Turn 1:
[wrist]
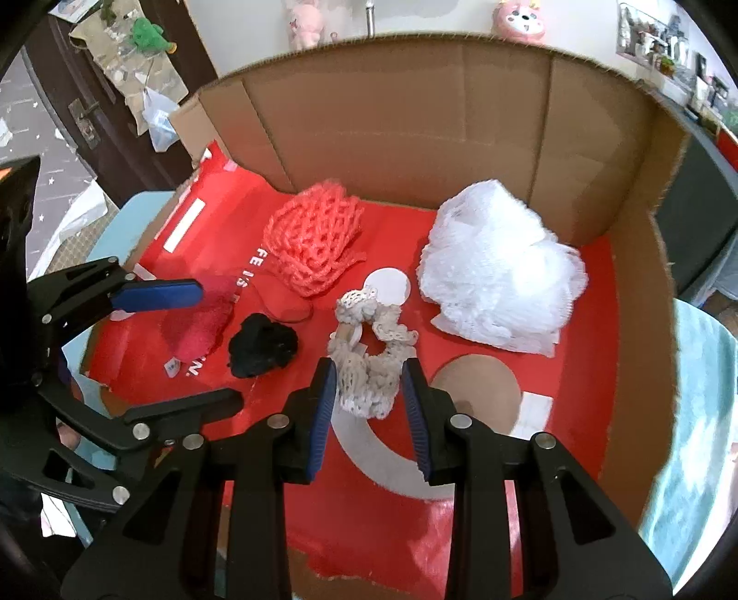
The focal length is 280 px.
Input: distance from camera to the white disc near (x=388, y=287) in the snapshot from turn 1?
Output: 19.1 centimetres
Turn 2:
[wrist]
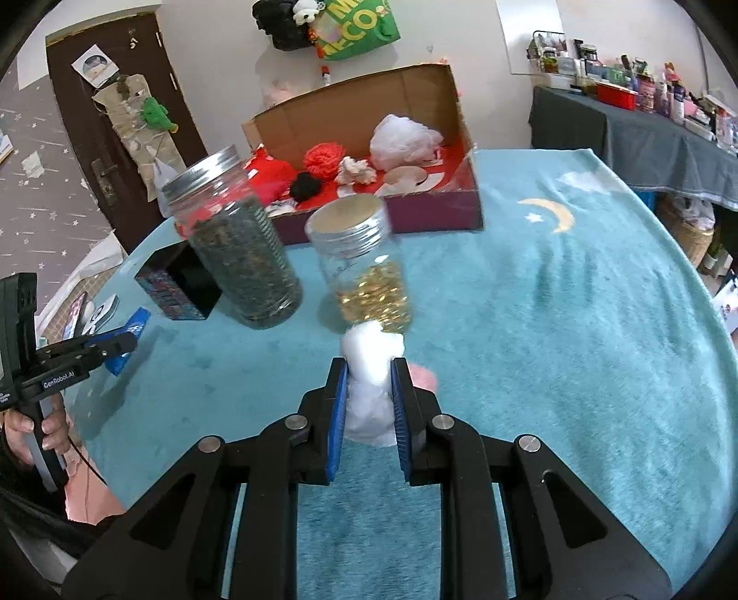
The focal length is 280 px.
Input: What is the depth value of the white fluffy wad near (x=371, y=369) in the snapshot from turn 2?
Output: 11.0 centimetres
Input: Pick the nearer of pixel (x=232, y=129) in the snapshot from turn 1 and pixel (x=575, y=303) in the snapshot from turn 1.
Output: pixel (x=575, y=303) in the snapshot from turn 1
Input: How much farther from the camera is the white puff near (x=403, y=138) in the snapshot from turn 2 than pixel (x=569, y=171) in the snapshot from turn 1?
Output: 19.3 centimetres
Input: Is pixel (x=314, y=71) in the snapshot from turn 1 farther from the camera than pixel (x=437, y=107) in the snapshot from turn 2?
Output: no
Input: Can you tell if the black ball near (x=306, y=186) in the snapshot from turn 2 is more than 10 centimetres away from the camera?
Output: yes
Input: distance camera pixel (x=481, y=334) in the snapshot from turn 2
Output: 15.3 centimetres
